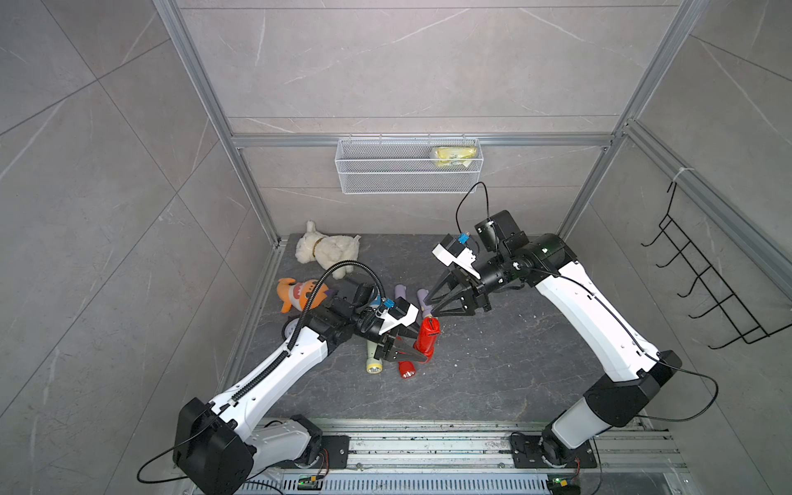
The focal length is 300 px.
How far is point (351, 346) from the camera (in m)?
0.939
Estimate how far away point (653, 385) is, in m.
0.403
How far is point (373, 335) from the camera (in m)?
0.608
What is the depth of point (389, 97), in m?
0.855
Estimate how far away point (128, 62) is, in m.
0.611
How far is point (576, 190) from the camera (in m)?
1.104
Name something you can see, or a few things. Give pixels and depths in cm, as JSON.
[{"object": "yellow item in basket", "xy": [447, 155], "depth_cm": 86.4}]
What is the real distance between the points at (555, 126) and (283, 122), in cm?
83.1
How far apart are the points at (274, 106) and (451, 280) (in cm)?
74.0
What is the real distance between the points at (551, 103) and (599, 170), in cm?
30.8
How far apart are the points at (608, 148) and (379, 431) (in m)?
1.085
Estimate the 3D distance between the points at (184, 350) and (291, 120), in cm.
70.2
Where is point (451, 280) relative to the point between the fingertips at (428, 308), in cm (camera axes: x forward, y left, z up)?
1.2, -4.6, 5.3
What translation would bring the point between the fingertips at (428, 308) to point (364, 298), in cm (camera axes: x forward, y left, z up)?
3.6, 12.6, 1.5
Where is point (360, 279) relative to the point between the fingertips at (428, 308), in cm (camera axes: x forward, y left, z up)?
2.2, 13.2, 5.4
